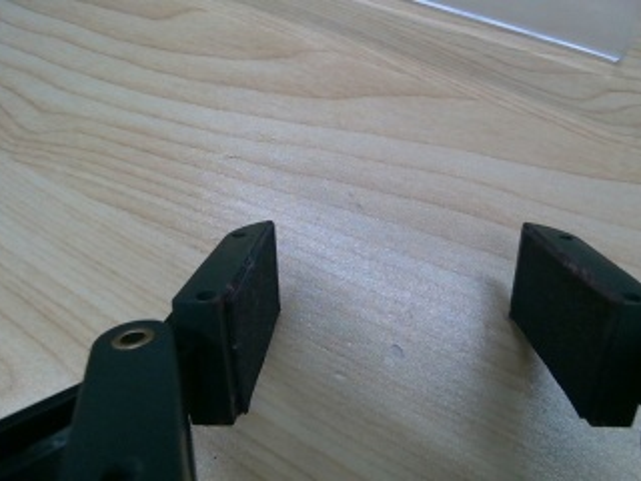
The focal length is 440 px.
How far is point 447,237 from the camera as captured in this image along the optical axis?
0.371 ft

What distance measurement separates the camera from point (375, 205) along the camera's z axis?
12.0 cm

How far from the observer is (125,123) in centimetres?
14.3

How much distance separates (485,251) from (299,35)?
0.104 m

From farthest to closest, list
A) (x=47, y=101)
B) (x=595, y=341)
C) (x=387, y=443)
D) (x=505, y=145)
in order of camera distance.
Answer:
(x=47, y=101), (x=505, y=145), (x=387, y=443), (x=595, y=341)

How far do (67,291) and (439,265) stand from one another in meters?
0.094

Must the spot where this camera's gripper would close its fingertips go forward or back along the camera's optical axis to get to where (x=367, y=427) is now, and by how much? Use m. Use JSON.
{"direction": "back", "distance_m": 0.019}

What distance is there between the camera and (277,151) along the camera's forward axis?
0.434 ft

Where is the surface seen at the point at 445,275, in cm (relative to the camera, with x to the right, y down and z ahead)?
(3.2, 0.9, 10.8)

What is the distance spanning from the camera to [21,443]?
62 mm

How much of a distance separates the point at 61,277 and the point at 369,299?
0.079 meters

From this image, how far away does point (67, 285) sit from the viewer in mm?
116

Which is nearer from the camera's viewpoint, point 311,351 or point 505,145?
point 311,351

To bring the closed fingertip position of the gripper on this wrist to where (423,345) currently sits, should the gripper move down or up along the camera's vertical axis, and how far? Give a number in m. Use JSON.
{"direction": "down", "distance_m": 0.018}

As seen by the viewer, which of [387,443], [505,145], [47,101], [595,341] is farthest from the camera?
[47,101]

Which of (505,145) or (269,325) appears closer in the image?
(269,325)

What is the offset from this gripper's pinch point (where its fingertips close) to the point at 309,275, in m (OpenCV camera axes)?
(-0.022, 0.002, 0.000)

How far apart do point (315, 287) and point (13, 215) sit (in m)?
0.088

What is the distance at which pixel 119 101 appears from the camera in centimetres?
14.8

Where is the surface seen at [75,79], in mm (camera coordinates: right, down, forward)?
(-82, -55, 155)

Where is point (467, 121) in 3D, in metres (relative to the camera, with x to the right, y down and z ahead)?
(0.046, -0.037, 0.132)

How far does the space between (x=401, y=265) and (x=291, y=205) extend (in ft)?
0.115

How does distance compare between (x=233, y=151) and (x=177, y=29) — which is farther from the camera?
(x=177, y=29)

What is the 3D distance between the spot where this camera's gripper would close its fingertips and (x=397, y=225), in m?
0.012

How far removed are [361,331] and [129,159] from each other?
0.286ft

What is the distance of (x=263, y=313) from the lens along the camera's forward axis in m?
0.083

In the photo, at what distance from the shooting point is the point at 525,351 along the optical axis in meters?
0.097
